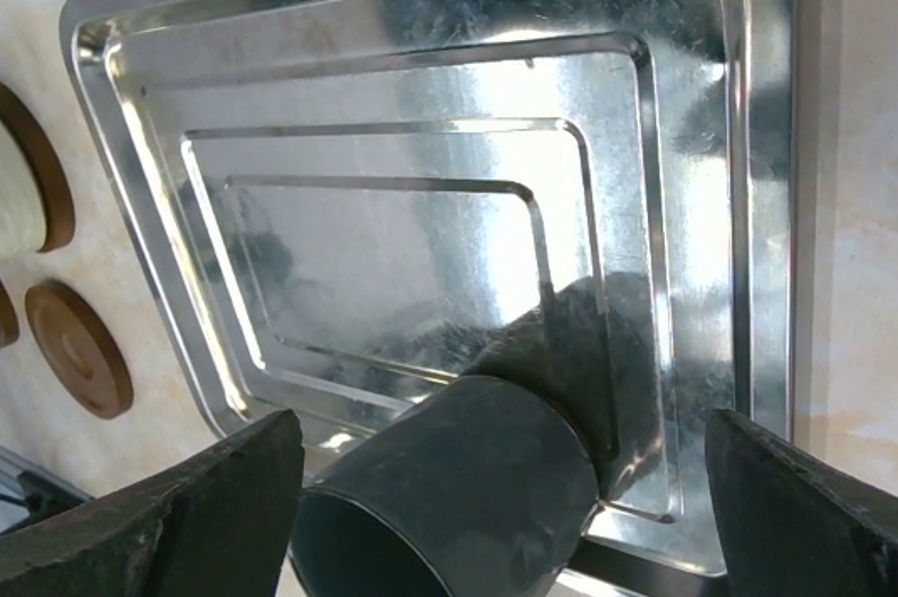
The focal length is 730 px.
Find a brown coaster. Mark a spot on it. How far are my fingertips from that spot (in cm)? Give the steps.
Where the fingertips would meet: pixel (503, 424), depth ≈ 14.9 cm
Brown coaster: pixel (74, 342), depth ≈ 51.3 cm
Forward = object depth - fingertip depth = 51.3 - 14.9 = 36.4 cm
Right of the fingertips ≈ -31.5 cm
Down from the fingertips ≈ -0.7 cm
Straight-line distance = sqrt(forward^2 + right^2 + down^2) = sqrt(36.4^2 + (-31.5)^2 + (-0.7)^2) = 48.1 cm
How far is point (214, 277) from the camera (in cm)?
38.2
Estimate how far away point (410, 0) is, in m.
0.238
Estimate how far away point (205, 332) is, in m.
0.411
